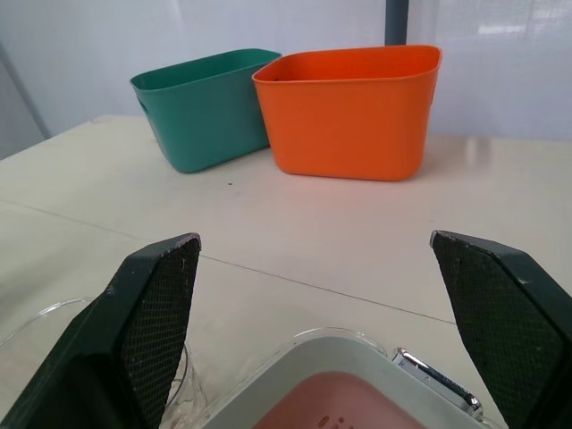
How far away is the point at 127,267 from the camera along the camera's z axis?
0.233 ft

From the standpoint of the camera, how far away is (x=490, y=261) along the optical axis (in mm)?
74

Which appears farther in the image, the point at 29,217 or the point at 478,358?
the point at 29,217

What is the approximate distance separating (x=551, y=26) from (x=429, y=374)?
2.203 feet

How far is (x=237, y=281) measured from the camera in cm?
37.4

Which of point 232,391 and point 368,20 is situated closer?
point 232,391

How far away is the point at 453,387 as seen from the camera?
16.1 cm

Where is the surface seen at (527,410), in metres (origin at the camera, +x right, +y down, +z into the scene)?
(0.044, 0.036, 0.064)

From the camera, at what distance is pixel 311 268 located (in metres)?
0.38

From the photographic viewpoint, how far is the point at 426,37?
0.66 metres

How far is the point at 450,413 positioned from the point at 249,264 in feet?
0.85

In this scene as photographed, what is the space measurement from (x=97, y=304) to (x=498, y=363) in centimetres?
7.9

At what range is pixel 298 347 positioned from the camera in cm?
20.5

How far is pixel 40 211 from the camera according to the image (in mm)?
565

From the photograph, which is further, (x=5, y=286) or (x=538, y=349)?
(x=5, y=286)

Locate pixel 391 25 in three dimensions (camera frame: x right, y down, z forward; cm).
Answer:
(19.2, -35.0, 64.3)

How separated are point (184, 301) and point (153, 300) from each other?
0.02m

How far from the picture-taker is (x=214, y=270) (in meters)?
0.39

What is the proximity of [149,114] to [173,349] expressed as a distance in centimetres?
54.3

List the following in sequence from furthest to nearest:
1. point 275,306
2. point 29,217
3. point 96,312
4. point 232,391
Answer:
point 29,217 > point 275,306 > point 232,391 > point 96,312

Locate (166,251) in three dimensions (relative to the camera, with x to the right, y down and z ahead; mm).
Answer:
(-27, 8, 77)

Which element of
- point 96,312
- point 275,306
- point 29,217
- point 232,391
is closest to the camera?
point 96,312

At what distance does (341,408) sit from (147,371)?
0.573ft
